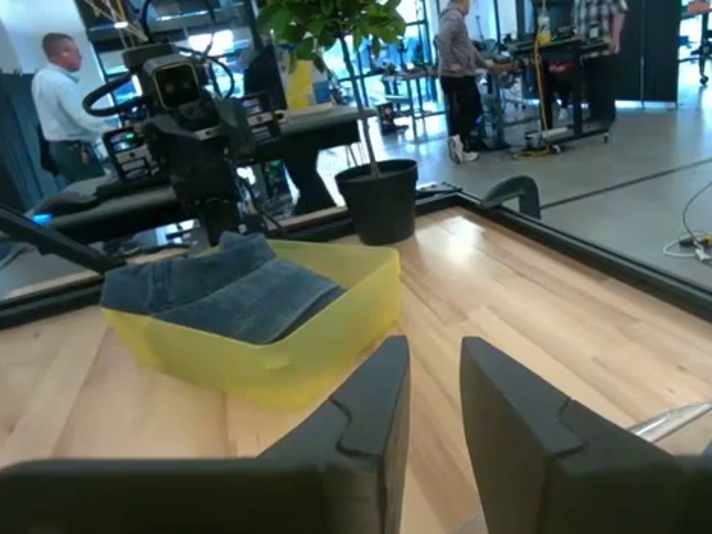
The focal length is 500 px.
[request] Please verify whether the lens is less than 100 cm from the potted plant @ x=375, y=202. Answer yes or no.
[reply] Yes.
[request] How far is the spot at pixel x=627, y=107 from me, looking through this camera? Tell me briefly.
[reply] Roughly 515.6 cm from the viewpoint.
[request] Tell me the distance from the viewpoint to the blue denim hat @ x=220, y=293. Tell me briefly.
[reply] 46.7 cm, roughly.
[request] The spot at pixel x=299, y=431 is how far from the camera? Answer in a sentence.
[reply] I'd estimate 6.5 cm.
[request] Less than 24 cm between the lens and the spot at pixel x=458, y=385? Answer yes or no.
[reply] No.
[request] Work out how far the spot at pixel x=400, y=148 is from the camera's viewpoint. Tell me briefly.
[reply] About 518.0 cm.
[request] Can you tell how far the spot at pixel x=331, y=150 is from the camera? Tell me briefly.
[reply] Estimated at 111.8 cm.
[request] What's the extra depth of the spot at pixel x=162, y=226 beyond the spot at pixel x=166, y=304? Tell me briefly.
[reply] Close to 53.7 cm.
